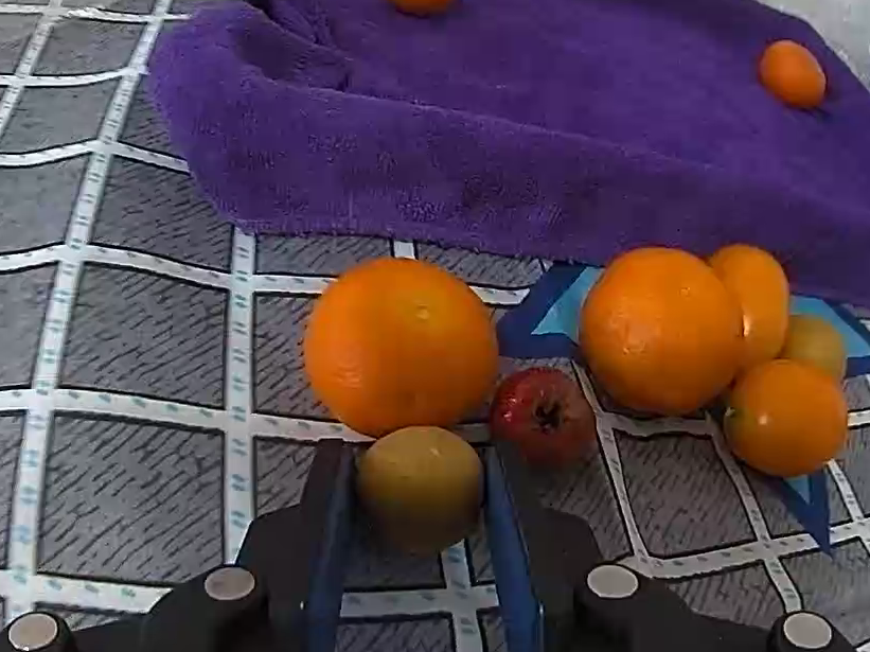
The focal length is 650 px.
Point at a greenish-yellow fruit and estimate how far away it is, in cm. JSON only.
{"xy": [420, 487], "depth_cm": 11.3}
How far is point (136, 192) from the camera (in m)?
0.158
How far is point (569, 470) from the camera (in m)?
0.140
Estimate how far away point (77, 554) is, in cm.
10.1
